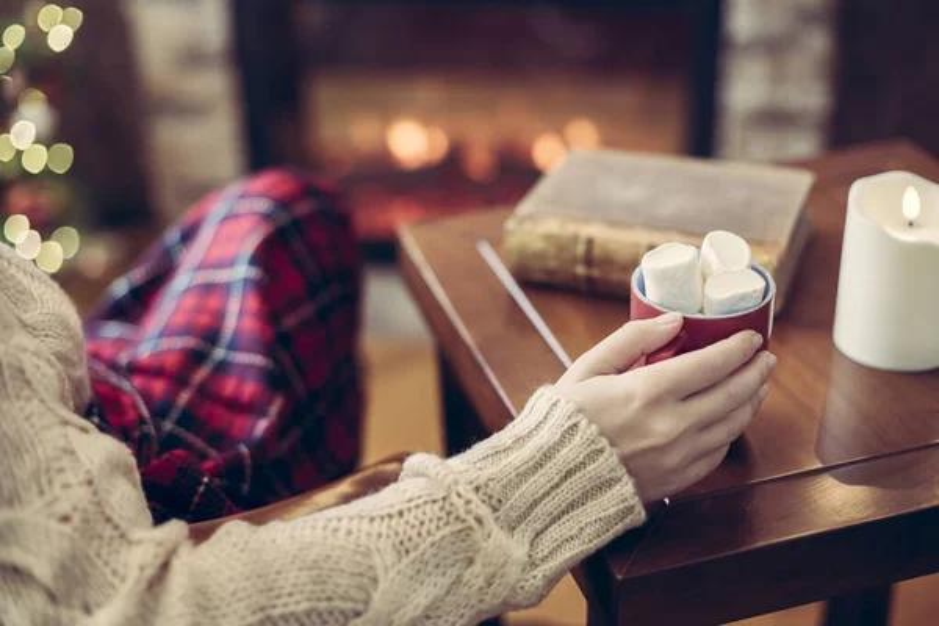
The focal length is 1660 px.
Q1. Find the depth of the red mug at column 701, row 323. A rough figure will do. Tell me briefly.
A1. 93 cm or so.

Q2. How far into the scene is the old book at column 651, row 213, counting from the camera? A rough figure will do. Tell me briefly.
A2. 112 cm or so.

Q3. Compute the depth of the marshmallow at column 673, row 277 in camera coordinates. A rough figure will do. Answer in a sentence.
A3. It's about 94 cm away.

